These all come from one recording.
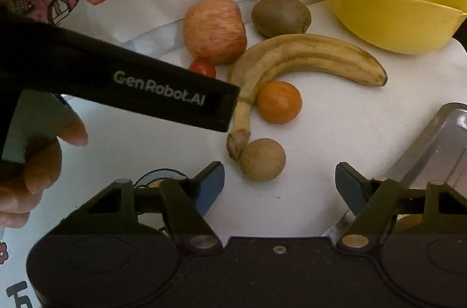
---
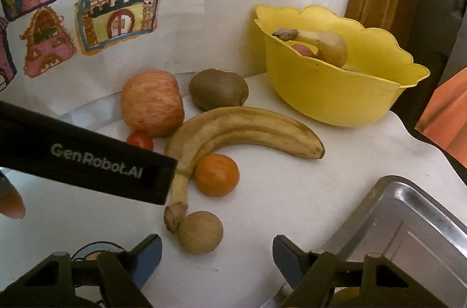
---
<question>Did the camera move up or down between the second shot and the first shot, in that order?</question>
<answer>down</answer>
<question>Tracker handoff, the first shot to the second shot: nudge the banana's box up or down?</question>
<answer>down</answer>
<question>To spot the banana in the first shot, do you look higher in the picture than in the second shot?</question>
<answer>yes</answer>
